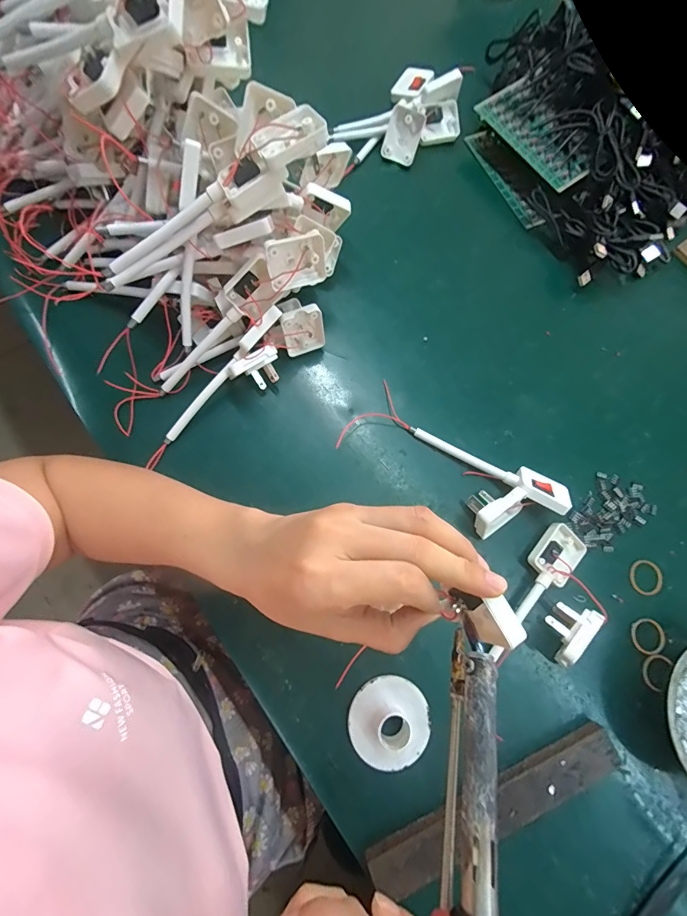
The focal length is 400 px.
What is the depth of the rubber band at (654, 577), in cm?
36.9
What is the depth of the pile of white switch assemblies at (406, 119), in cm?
46.1
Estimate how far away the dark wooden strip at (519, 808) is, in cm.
30.9
